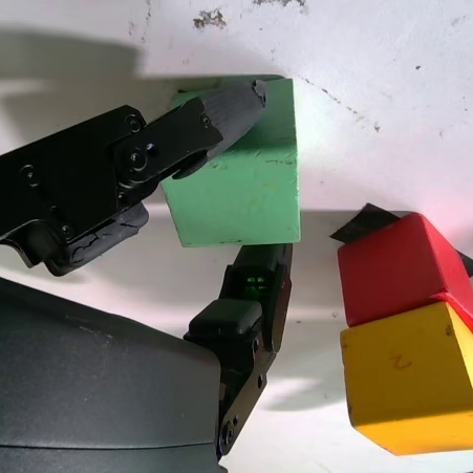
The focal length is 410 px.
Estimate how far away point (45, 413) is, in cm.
6.2
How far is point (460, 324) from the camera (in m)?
0.174
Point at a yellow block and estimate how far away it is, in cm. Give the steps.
Position in the image: (423, 394)
Opposite edges: (417, 309), (434, 451)
Apparent size = sqrt((434 - 417)^2 + (451 - 309)^2) = 143 px
Real size: about 6.1 cm
Depth = focal length * real size / apparent size = 410 * 6.1 / 143 = 17.5 cm
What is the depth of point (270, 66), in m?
0.161
